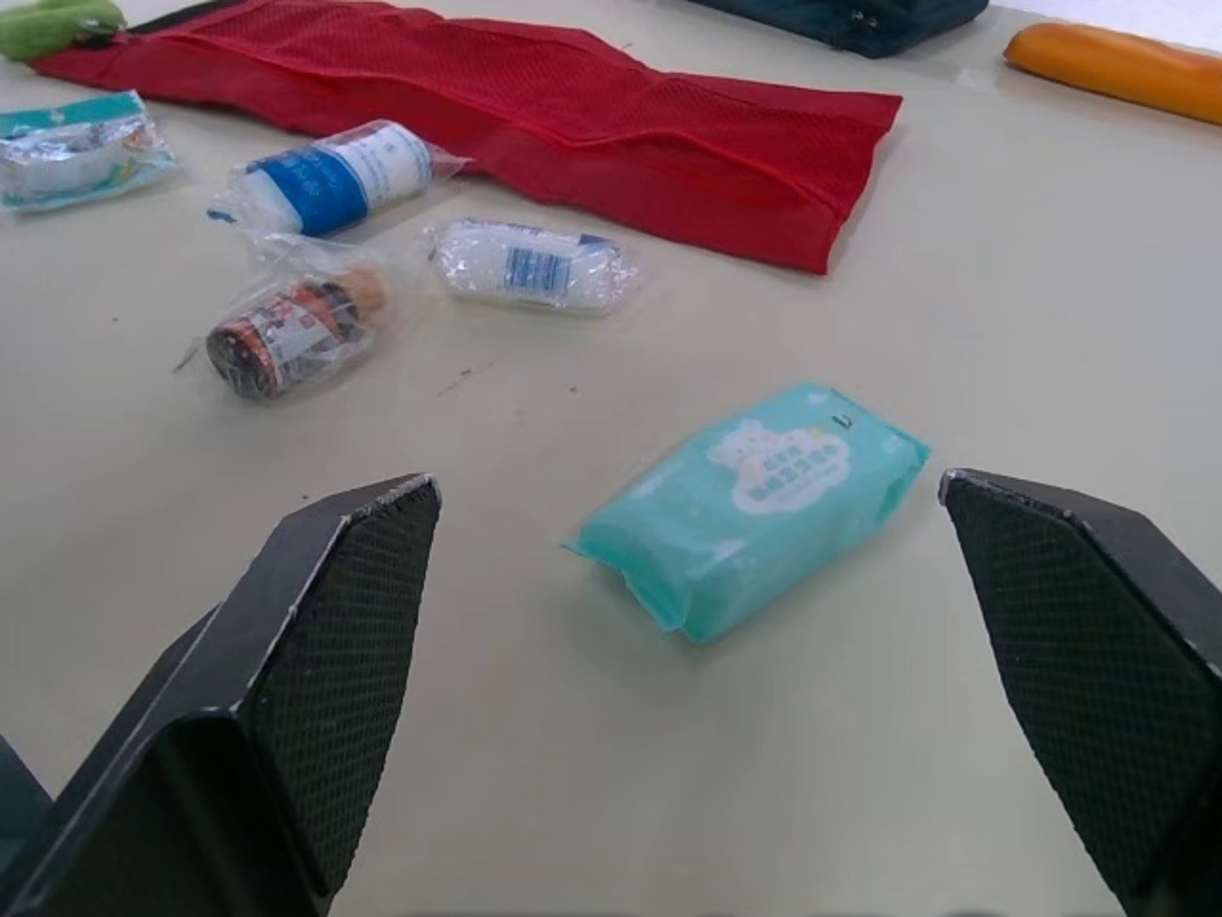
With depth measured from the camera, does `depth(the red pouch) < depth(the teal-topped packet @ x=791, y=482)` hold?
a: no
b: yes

a

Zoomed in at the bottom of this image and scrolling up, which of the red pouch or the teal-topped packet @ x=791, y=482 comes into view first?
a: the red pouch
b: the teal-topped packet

b

